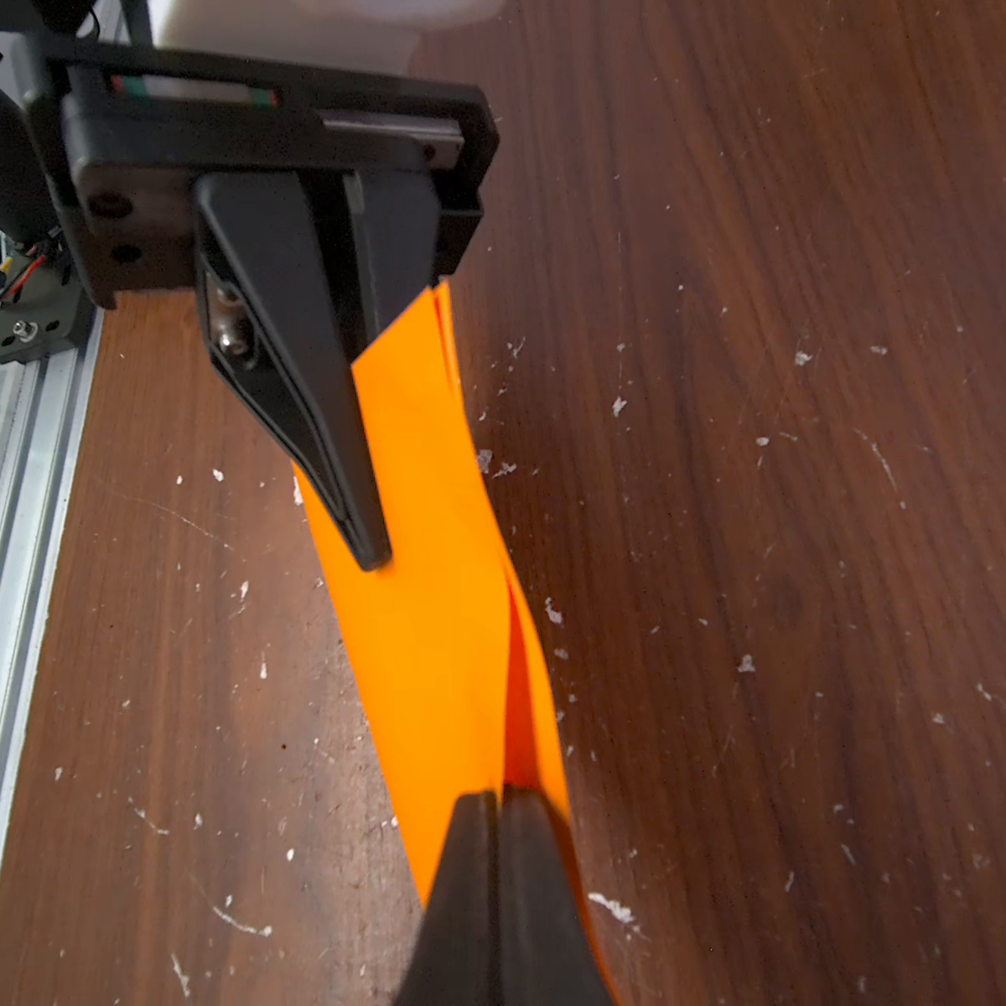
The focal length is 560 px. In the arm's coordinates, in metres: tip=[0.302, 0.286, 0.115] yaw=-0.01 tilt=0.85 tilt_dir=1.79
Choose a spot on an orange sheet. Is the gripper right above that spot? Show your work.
Orange sheet: pixel (444, 647)
Where the gripper would land: (553, 781)
Offset right in the picture ≈ -0.006 m
Offset up in the picture ≈ 0.029 m
Picture right, in the arm's axes = (cos(yaw), sin(yaw)) = (cos(-0.01), sin(-0.01)) = (1.000, -0.010)
Picture up, in the arm's axes = (-sin(yaw), cos(yaw)) = (0.010, 1.000)
Move = offset right × picture right + offset up × picture up = -0.006 × (1.000, -0.010) + 0.029 × (0.010, 1.000) = (-0.006, 0.029) m
New position = tip + move = (0.302, 0.286) + (-0.006, 0.029) = (0.296, 0.315) m
Length of the move = √((-0.006)² + 0.029²) = 0.030 m
Lined up (within 0.02 m)? 0.030 ≥ 0.02, so no
